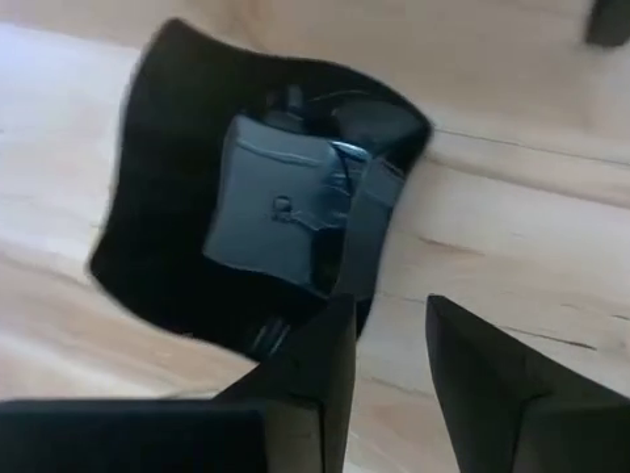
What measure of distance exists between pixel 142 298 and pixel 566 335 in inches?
5.46

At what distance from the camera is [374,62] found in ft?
0.484

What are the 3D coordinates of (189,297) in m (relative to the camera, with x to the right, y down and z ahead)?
(-0.040, 0.020, 0.140)

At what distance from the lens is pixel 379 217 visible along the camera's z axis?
0.130 m

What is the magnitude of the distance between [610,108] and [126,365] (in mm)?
212

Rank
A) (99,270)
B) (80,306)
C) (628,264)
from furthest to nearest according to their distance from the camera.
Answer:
(80,306) → (99,270) → (628,264)

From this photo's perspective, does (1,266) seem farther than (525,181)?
Yes

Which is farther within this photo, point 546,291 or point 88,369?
point 88,369

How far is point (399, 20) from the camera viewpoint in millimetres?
144

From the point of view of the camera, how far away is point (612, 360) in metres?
0.126

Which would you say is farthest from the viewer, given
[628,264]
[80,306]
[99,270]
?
[80,306]

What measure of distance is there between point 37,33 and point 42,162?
5.6cm

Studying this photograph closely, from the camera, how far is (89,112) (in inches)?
7.56

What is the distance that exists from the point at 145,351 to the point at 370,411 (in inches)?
4.00

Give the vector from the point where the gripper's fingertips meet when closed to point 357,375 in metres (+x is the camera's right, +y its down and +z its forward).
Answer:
(-0.004, 0.032, 0.050)

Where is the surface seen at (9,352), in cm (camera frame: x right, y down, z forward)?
(-14.8, 5.7, 21.8)

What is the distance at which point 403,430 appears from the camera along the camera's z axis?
152 millimetres

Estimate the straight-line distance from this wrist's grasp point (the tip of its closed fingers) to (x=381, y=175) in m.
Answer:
0.043

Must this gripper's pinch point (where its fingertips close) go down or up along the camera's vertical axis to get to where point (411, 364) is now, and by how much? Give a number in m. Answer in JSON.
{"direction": "down", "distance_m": 0.026}

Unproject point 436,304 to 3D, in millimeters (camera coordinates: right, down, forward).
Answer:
(29, 16, 98)

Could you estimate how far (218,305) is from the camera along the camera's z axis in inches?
5.49

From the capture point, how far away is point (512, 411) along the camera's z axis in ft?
0.191

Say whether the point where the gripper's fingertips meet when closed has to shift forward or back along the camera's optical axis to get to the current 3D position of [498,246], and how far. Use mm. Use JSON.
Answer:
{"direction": "forward", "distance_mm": 29}

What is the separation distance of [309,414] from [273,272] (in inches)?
3.35

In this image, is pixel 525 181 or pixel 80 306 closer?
pixel 525 181

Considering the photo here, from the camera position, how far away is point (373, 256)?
0.132 metres

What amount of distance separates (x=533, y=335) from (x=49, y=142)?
21.6 cm
